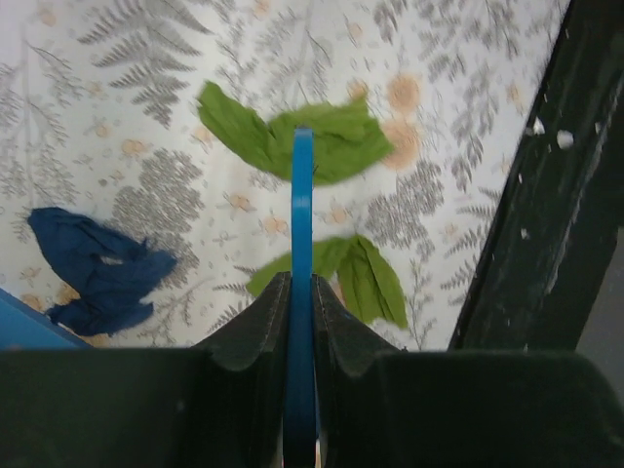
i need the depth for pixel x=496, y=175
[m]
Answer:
Roughly 0.341 m.
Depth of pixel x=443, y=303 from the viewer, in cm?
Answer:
I'd say 36.3 cm.
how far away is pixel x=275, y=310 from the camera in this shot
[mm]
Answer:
The camera is 104 mm from pixel x=275, y=310.
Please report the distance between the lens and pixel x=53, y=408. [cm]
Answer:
I'd say 3.1 cm.
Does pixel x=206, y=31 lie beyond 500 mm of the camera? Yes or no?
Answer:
No.
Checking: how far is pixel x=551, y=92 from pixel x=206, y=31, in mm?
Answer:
Somewhere around 298 mm.
